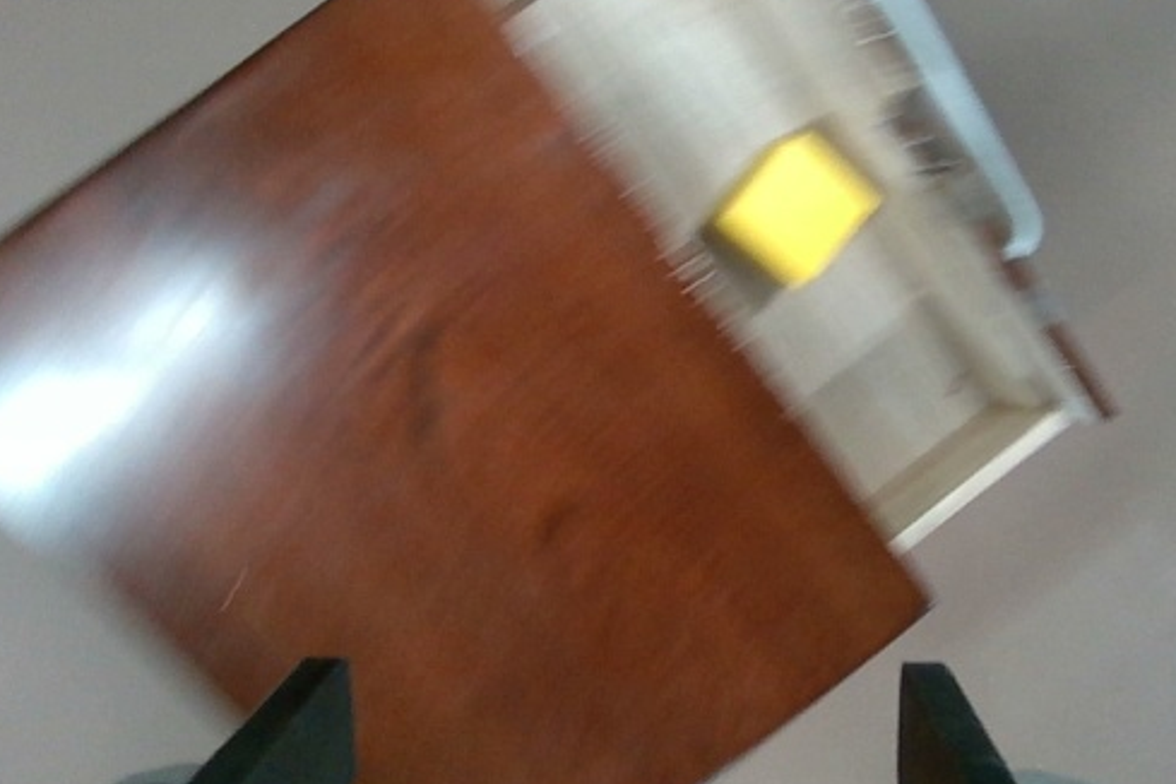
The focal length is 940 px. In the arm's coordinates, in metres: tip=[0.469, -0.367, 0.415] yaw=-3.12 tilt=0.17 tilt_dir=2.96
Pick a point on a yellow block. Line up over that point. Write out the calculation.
Yellow block: at (802, 203)
Spot straight below the gripper: (572, 455)
Offset right in the image ≈ 0.111 m
Offset up in the image ≈ 0.099 m
Image right, in the arm's axes = (cos(yaw), sin(yaw)) = (cos(-3.12), sin(-3.12)) = (-1.000, -0.022)
Image up, in the arm's axes = (-sin(yaw), cos(yaw)) = (0.022, -1.000)
Move = offset right × image right + offset up × image up = 0.111 × (-1.000, -0.022) + 0.099 × (0.022, -1.000) = (-0.109, -0.101) m
New position = tip + move = (0.469, -0.367) + (-0.109, -0.101) = (0.360, -0.468) m
Distance to move = √((-0.109)² + (-0.101)²) = 0.149 m
Already lined up (within 0.02 m)? 0.149 ≥ 0.02, so no
